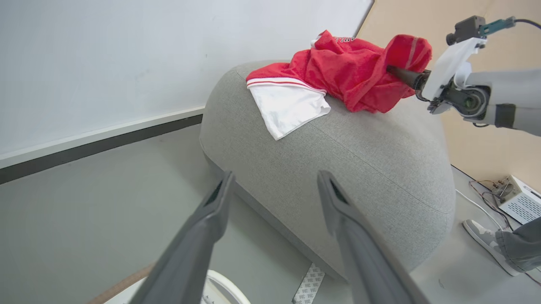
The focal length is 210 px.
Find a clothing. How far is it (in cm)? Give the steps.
Position in the image: (339, 69)
Edge pixels: (254, 97), (431, 52)
Size in the image = √((431 − 254)² + (97 − 52)²) = 183 px
Physical size ≈ 30.8 cm
Distance = focal length × physical size / size in the image = 210 × 30.8 / 183 = 35.3 cm
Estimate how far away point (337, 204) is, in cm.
8.2
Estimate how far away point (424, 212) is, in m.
0.33
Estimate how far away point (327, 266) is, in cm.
46.3
